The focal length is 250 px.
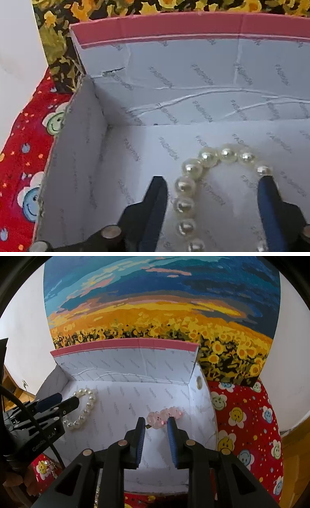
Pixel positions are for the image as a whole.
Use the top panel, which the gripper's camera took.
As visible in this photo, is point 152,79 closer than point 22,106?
Yes

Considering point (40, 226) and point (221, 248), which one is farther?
point (221, 248)

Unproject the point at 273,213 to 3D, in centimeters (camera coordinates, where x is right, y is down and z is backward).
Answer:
(4.3, 3.4, -8.3)

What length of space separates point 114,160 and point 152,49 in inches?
3.17

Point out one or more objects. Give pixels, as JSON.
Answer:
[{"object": "pearl bracelet", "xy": [214, 210]}]

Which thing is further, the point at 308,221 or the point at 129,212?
the point at 308,221

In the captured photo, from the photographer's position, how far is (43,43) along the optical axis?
199 millimetres

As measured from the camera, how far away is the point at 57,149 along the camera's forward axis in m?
0.124

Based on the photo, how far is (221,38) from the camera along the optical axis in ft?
0.420

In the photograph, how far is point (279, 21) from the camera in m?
0.114

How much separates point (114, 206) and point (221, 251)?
7.0cm

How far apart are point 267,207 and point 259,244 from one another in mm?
44

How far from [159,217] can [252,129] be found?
107 millimetres

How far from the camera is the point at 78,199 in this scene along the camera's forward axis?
13.9 cm

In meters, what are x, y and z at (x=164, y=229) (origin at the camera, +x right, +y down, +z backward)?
(0.004, 0.059, -0.136)

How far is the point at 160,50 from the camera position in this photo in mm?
139

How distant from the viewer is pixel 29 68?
0.290 meters

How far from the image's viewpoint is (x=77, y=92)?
14.8 centimetres
